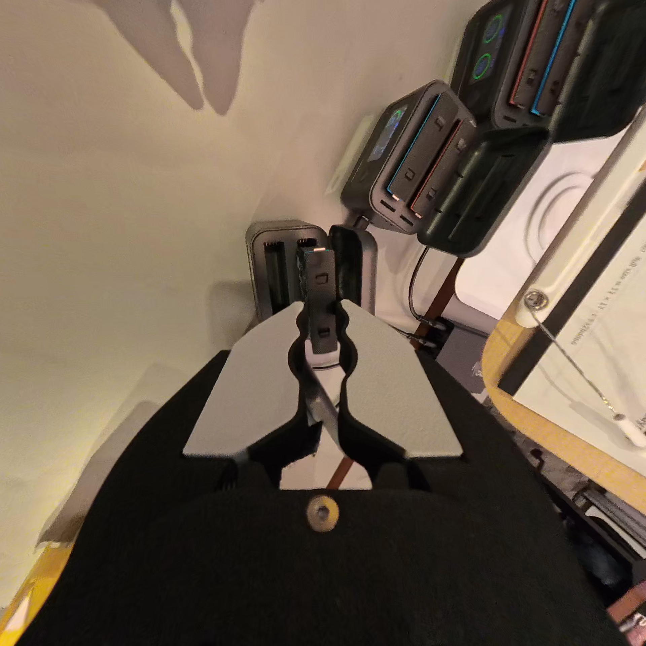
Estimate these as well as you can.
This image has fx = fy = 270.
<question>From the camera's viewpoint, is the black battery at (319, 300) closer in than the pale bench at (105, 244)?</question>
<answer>Yes</answer>
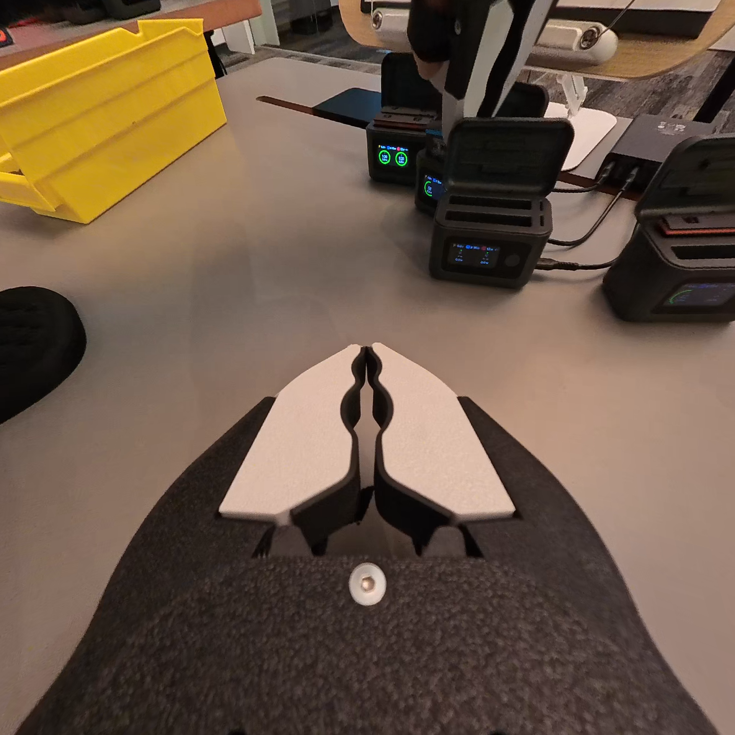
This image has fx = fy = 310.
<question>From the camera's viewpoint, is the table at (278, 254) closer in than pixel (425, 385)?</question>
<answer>No</answer>
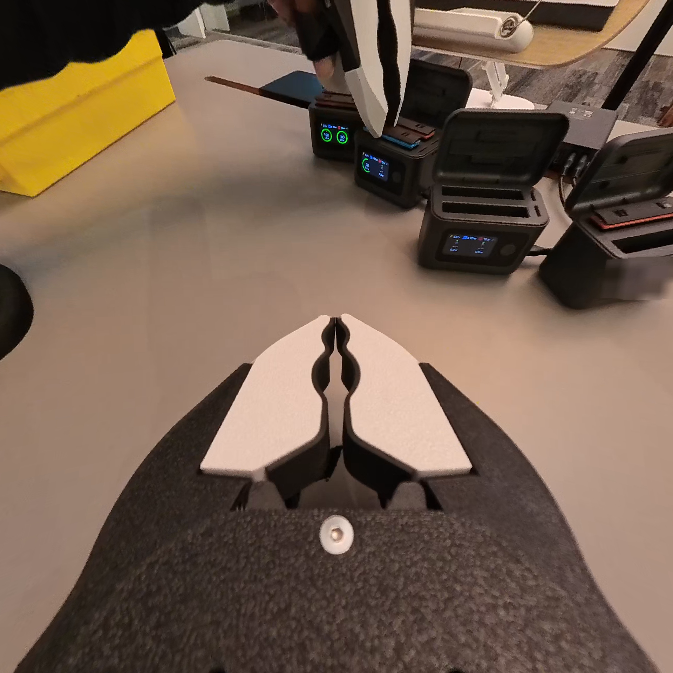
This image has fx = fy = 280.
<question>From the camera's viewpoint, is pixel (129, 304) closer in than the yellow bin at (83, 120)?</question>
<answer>Yes</answer>
